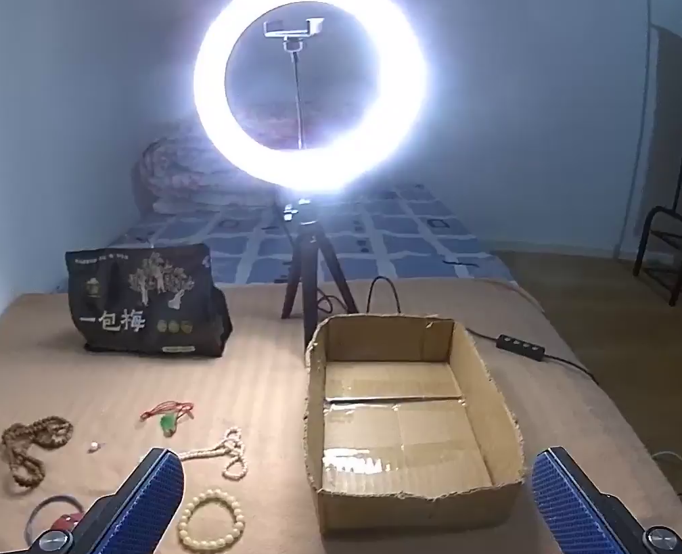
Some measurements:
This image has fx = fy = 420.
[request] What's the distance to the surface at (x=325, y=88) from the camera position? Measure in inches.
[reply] 17 in
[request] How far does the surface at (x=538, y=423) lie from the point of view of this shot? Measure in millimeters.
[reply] 396 mm
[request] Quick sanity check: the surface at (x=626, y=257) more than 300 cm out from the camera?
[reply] No
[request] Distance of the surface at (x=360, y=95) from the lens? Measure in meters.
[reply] 0.43 m
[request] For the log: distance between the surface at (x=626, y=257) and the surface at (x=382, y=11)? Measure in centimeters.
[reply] 214 cm
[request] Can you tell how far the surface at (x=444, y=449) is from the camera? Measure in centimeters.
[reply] 37 cm
